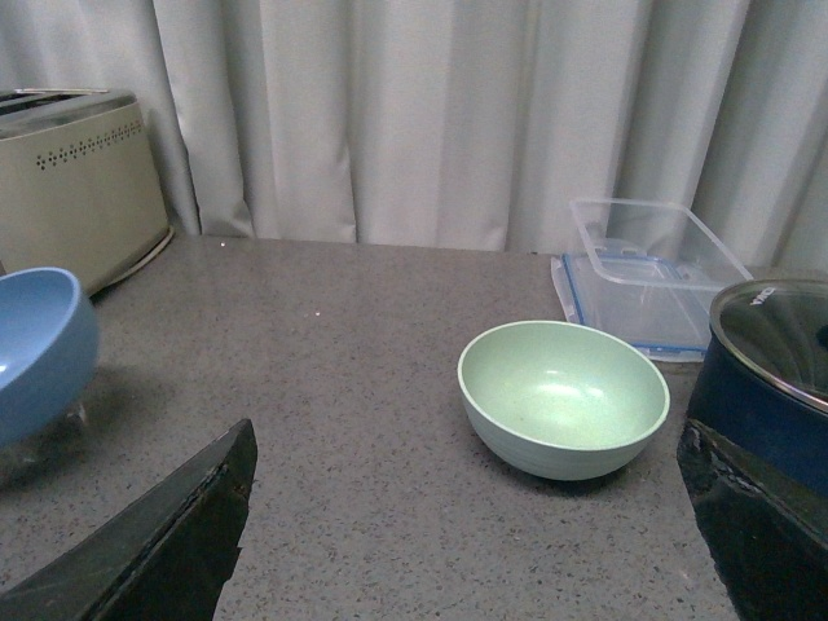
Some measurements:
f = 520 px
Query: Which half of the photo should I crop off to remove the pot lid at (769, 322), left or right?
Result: Right
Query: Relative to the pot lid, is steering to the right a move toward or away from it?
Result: Toward
